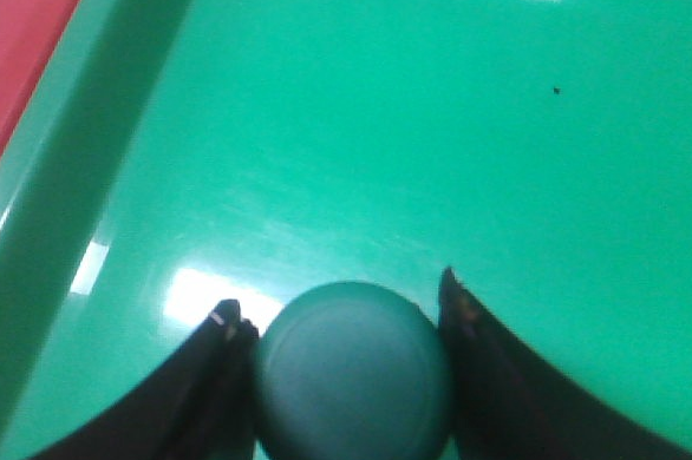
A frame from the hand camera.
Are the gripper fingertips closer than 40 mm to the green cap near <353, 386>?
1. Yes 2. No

1. Yes

